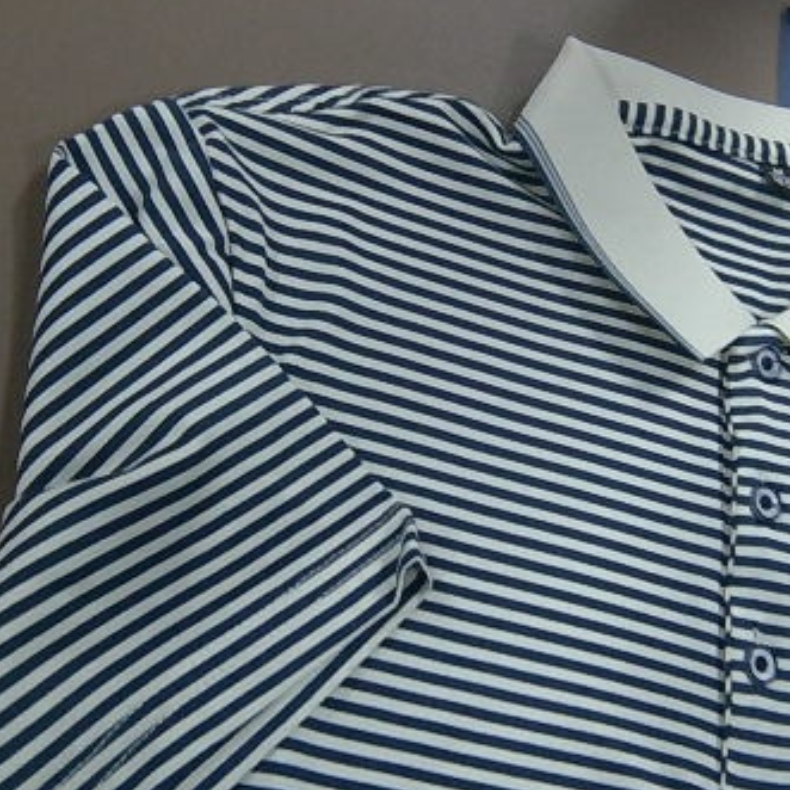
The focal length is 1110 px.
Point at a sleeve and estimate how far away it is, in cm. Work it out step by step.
Pixel: (201, 562)
Edge pixels: (6, 518), (399, 620)
Size in the image = sqrt((399 - 6)^2 + (620 - 518)^2) = 406 px
True size: about 10.0 cm
Distance = focal length * true size / size in the image = 1110 * 10.0 / 406 = 27.3 cm
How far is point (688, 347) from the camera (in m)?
0.34
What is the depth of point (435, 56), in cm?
36.1
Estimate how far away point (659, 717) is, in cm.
30.7
